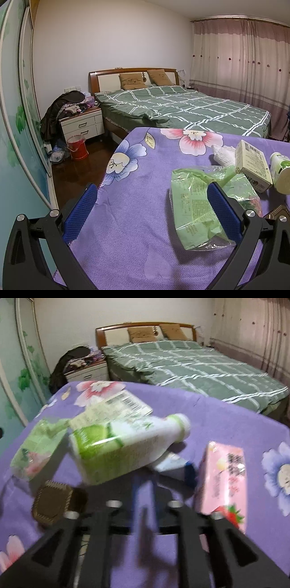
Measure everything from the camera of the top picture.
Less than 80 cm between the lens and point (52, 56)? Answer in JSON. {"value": false}
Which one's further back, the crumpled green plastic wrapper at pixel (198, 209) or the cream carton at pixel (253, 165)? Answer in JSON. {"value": "cream carton"}
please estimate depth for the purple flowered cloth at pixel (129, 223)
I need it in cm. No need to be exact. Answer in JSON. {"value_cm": 16}
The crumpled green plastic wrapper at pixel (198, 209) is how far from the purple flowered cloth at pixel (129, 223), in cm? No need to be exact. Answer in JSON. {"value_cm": 9}
